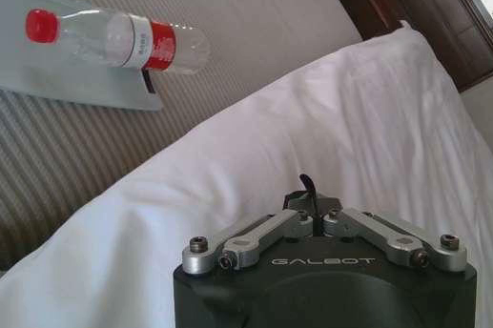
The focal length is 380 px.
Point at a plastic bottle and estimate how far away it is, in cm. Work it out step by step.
Pixel: (106, 37)
Edge pixels: (26, 21), (207, 57)
Size in the image = √((207 − 26)² + (57 − 21)²) = 185 px
Physical size ≈ 20.9 cm
Depth = focal length × physical size ÷ size in the image = 380 × 20.9 ÷ 185 = 42.9 cm
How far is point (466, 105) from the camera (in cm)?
332.8
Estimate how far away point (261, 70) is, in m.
0.733
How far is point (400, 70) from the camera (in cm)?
91.1
